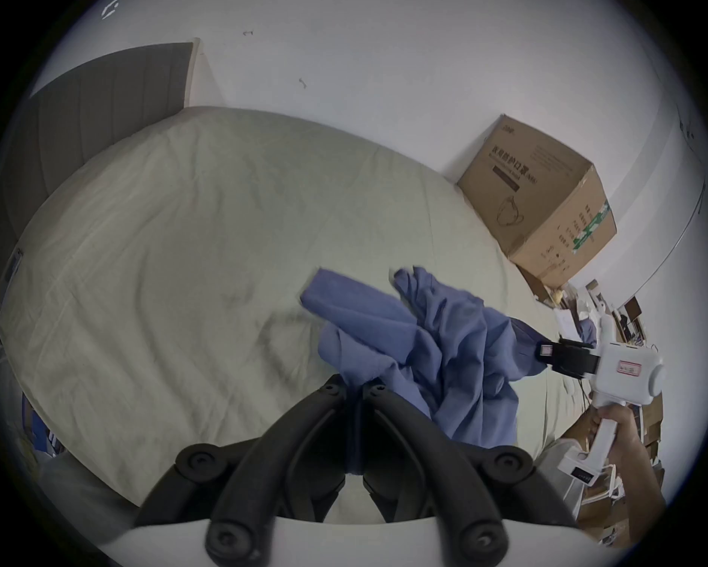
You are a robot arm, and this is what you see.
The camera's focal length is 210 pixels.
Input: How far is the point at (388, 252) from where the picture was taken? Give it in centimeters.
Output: 36.2 centimeters
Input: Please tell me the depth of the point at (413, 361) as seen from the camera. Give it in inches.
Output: 8.5 inches
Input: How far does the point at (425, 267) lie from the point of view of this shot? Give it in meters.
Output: 0.380 meters
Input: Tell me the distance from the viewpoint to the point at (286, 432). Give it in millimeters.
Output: 58 millimeters
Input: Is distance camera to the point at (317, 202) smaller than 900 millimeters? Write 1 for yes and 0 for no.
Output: 1
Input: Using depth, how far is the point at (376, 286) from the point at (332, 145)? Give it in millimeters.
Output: 571 millimeters
